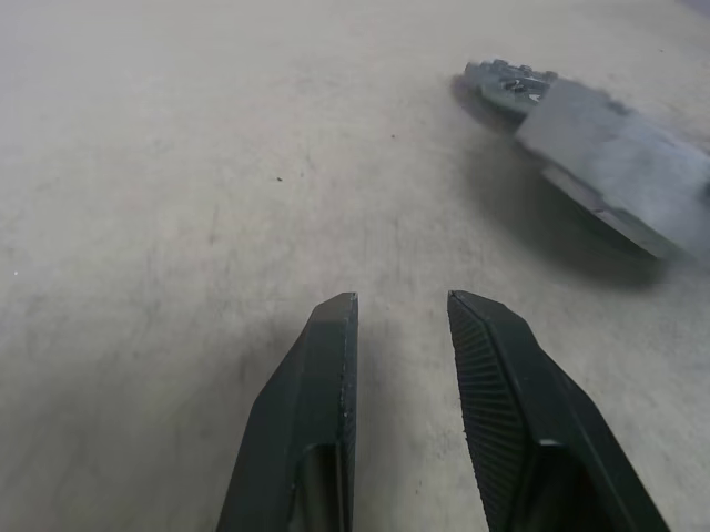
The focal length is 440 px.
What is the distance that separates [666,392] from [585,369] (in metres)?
0.03

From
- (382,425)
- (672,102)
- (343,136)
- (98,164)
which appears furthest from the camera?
(672,102)

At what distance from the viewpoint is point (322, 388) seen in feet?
0.22

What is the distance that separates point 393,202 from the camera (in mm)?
158

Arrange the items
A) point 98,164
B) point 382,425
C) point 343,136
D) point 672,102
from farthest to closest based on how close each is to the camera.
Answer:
point 672,102, point 343,136, point 98,164, point 382,425

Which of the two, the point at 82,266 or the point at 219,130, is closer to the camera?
the point at 82,266

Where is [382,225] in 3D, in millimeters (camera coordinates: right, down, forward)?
(9, -14, 150)

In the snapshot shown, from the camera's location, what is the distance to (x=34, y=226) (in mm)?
123

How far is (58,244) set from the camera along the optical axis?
0.12 m

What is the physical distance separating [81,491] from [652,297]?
178 mm

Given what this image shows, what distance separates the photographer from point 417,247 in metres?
0.15

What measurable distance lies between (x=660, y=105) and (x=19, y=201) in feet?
1.05

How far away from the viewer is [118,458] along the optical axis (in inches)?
3.64

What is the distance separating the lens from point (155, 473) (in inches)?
3.62

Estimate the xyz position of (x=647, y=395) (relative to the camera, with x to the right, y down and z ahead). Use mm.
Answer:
(86, 38, 128)

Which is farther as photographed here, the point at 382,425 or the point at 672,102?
the point at 672,102

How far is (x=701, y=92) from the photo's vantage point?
288 mm

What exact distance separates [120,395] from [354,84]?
16.3 centimetres

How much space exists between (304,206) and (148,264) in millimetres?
52

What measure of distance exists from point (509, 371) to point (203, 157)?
0.13m

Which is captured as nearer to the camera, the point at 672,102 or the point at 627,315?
the point at 627,315

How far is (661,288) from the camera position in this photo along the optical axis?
15.8cm

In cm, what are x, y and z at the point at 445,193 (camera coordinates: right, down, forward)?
(3.5, -2.9, 16.8)
